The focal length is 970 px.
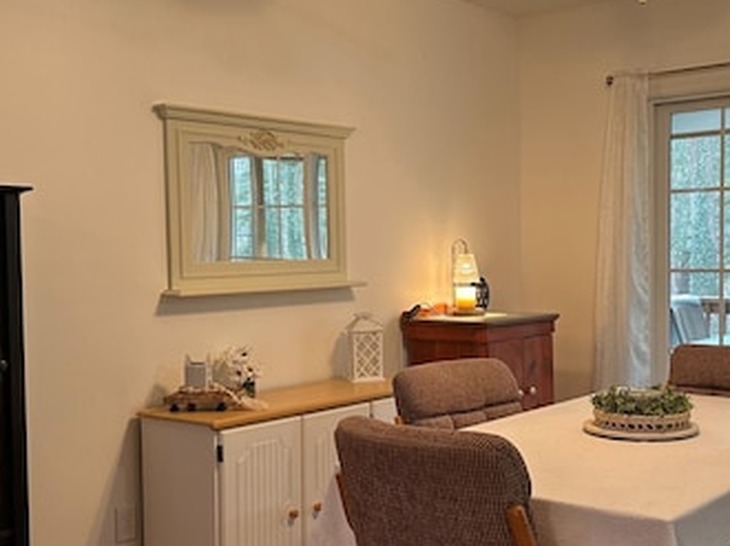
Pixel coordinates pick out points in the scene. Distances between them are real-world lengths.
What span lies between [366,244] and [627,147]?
1.36 m

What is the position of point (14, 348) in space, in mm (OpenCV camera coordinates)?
(-910, 198, 2649)

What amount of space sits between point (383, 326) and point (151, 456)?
4.31ft

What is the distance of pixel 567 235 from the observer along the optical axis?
4.91 m

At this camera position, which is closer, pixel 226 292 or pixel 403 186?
pixel 226 292

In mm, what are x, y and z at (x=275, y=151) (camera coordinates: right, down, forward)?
(-341, -472, 3829)

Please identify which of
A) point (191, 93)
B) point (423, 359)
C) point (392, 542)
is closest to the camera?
point (392, 542)

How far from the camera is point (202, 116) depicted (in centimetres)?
358

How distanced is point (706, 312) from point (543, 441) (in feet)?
7.23

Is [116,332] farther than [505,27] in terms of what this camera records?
No

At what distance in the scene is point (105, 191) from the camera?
10.9 feet

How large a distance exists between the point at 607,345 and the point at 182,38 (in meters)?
2.38

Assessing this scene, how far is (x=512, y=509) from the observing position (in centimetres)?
193

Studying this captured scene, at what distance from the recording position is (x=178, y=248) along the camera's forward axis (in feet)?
11.5

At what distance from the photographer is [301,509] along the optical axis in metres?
3.40

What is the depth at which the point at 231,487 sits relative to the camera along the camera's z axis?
3.17m

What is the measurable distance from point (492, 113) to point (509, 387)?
6.56ft

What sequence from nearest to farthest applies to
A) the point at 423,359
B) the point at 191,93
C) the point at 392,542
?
the point at 392,542 < the point at 191,93 < the point at 423,359

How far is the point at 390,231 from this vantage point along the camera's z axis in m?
4.36

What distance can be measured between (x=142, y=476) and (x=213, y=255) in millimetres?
817

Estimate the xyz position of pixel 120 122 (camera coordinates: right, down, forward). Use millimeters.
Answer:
(-813, -505, 3373)

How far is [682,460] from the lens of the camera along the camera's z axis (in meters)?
2.38

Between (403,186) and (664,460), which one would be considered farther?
(403,186)
